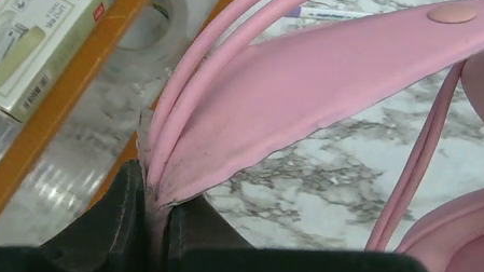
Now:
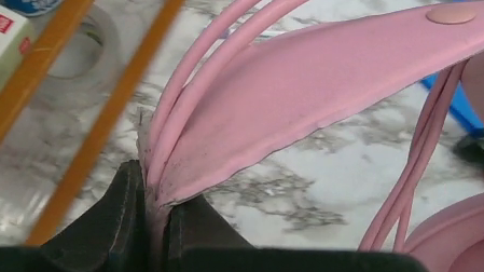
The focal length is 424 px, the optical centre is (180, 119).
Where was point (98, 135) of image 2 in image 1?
hidden
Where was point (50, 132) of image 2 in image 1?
[111, 104]
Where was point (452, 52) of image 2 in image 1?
moved
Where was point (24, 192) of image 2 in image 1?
[83, 163]
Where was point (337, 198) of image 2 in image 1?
hidden
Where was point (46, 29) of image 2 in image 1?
out of view
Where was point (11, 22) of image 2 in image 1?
out of view
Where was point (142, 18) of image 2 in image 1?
out of view
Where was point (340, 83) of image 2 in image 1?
moved
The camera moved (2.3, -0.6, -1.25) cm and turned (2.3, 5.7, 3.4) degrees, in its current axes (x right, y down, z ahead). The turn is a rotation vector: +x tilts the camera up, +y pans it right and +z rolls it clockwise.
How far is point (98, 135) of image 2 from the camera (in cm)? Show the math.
Match in image 1: hidden, so can't triangulate
Depth ≈ 45.2 cm
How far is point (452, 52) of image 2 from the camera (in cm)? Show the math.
Match in image 1: it moved, so can't triangulate
Depth ≈ 9.6 cm
